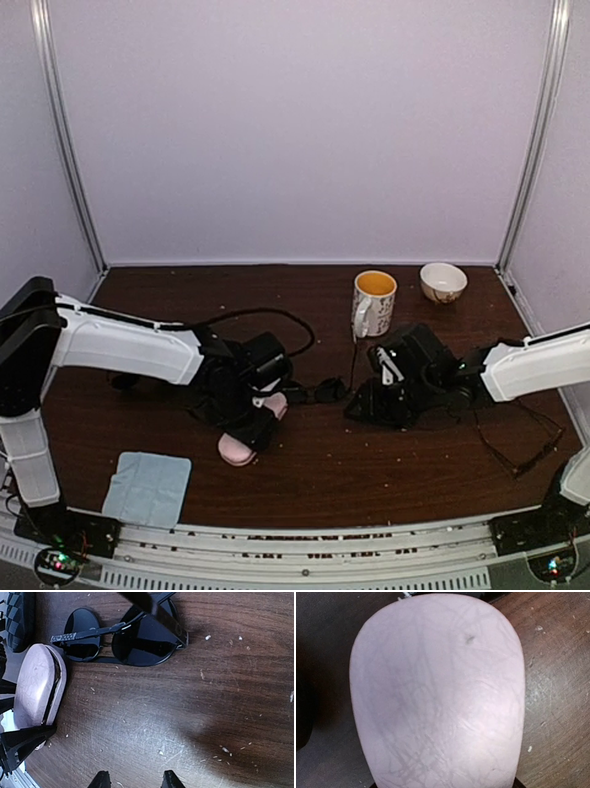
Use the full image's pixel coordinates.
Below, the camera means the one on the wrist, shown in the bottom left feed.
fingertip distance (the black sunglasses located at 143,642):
3.6in.
